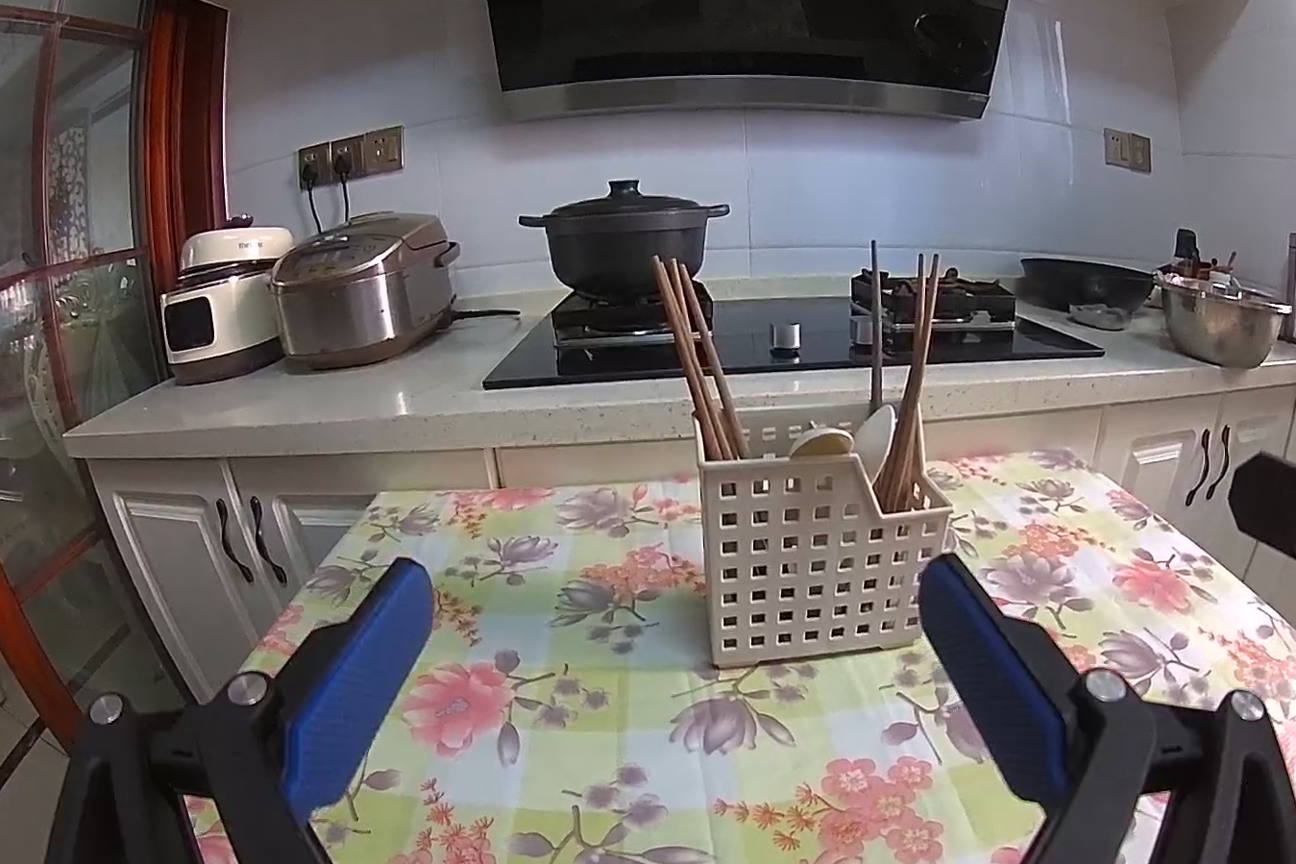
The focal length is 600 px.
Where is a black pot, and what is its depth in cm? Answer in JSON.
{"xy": [607, 239], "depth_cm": 74.6}
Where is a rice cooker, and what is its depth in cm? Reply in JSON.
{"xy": [217, 317], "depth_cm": 74.3}
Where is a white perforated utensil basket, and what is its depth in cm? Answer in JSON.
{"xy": [810, 569], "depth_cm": 32.7}
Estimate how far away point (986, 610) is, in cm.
8.7
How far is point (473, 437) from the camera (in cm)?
57.6
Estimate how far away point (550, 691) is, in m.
0.335
